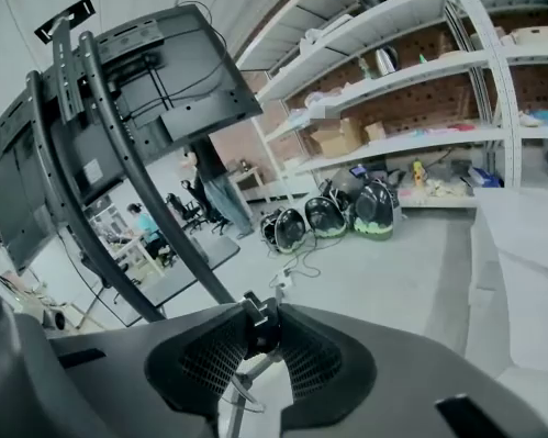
Operator: Would pixel x=213, y=251 be farther from the viewpoint than pixel x=275, y=105?
Robot: no
Operator: distance from camera to pixel x=346, y=132? Answer in a sentence.
Robot: That's 1.18 metres.
Operator: Say the depth of pixel x=244, y=265. Answer in a sentence.
Robot: It's 1.68 metres away.
Operator: Which is nearer to the camera, would you say: pixel x=226, y=110 or pixel x=333, y=137? Answer in a sentence.
Robot: That would be pixel x=226, y=110.
Operator: What depth does the camera see pixel x=166, y=197 at? Tell me briefly.
Robot: Approximately 4.24 metres.
